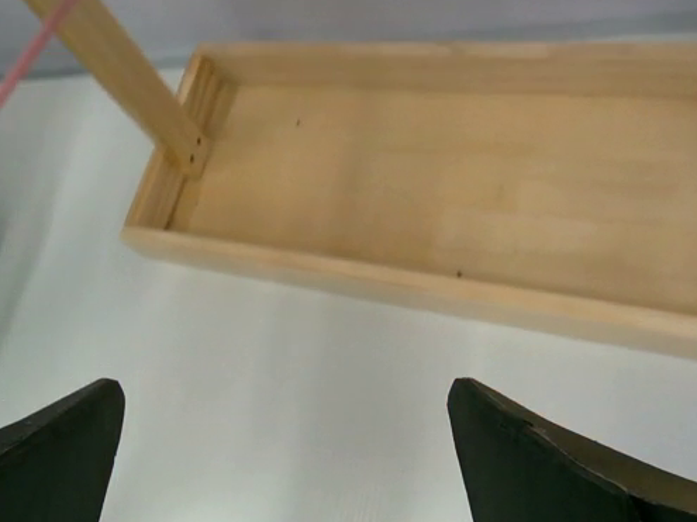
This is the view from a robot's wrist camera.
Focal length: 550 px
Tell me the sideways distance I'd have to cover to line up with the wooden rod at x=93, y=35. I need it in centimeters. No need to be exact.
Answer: 16 centimeters to the left
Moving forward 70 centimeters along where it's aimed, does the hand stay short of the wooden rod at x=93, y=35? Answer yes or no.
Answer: no
